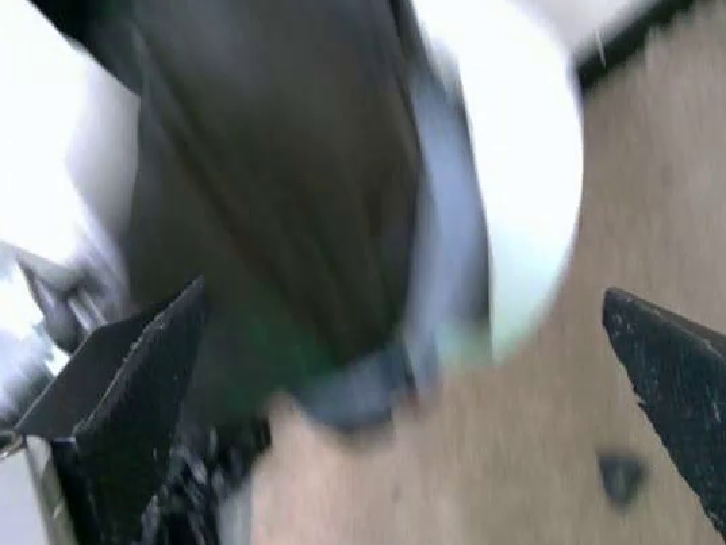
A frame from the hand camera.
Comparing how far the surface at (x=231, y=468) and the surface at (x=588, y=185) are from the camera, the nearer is the surface at (x=588, y=185).
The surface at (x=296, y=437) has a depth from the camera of 825 millimeters.
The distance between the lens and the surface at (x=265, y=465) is 870 millimeters.
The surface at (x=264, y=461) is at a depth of 874 millimeters.
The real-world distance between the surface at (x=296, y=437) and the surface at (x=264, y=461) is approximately 102 millimeters.
